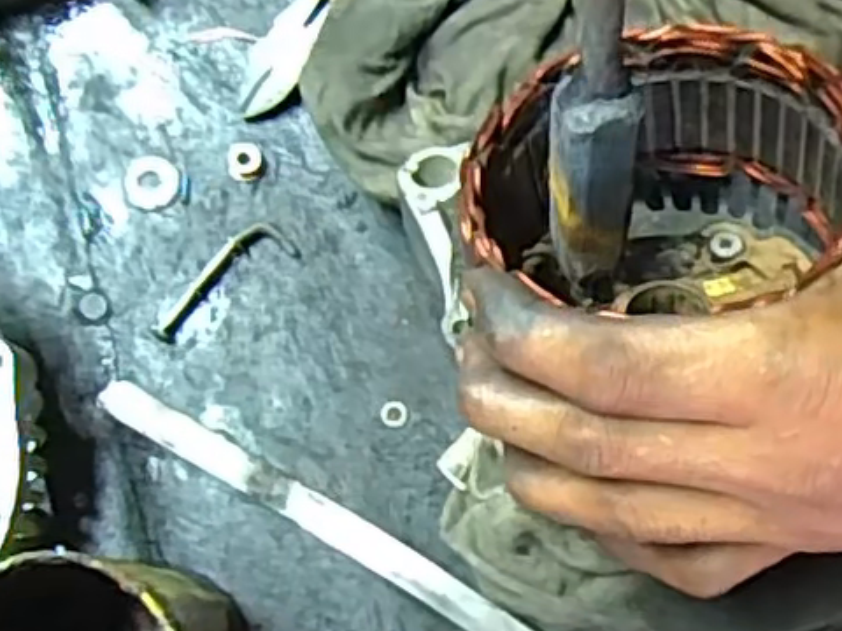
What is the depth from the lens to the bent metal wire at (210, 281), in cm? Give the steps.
Opposite edges: (153, 332), (290, 238)
Actual size across the view: about 6.2 cm
Apparent size = sqrt((290 - 153)^2 + (332 - 238)^2) = 166 px
Focal length: about 1050 px
Distance from the camera = focal length * actual size / apparent size = 1050 * 6.2 / 166 = 39.2 cm
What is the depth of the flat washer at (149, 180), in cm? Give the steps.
Opposite edges: (123, 184), (182, 184)
Actual size across the view: about 2.3 cm
Apparent size = 182 - 123 = 59 px
Distance from the camera = focal length * actual size / apparent size = 1050 * 2.3 / 59 = 40.9 cm
